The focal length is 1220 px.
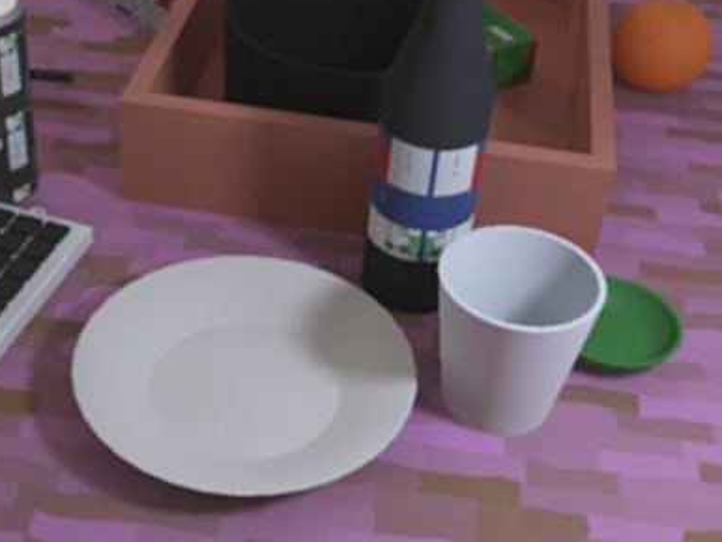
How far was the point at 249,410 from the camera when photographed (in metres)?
0.643

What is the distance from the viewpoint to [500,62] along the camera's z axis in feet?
2.980

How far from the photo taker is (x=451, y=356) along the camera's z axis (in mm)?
631

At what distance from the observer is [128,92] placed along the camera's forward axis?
2.443 feet

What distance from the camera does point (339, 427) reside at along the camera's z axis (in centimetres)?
63.6

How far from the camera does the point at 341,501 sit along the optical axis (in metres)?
0.606

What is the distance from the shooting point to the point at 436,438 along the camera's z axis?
64.6cm

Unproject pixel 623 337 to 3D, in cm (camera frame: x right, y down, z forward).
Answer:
(15.1, 3.8, 71.7)

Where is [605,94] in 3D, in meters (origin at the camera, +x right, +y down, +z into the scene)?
(0.156, -0.113, 0.792)

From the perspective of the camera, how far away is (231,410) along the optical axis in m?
0.642

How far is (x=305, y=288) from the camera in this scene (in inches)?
27.72
